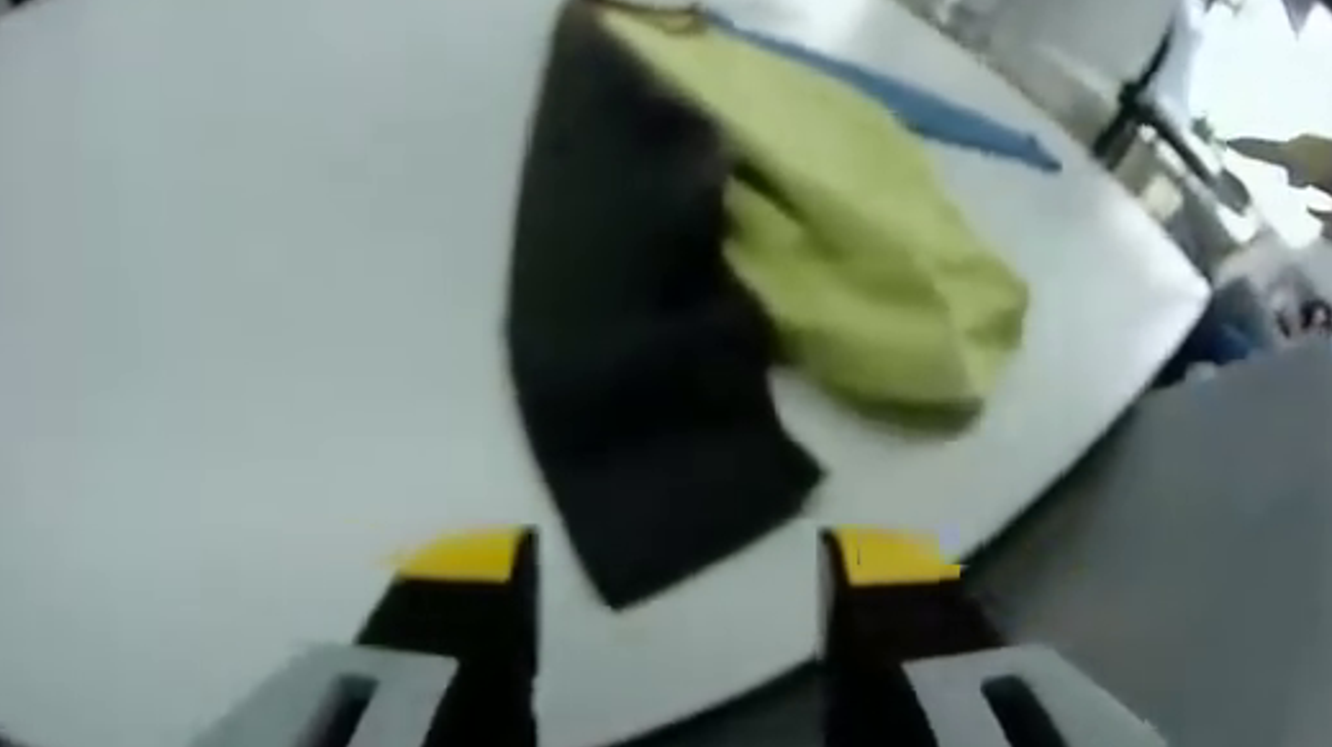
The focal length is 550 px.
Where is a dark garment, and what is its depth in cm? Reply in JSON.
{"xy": [671, 465], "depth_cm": 17.0}
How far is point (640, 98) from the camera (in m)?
0.293
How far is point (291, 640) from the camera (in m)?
0.101
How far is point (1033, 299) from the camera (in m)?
0.310
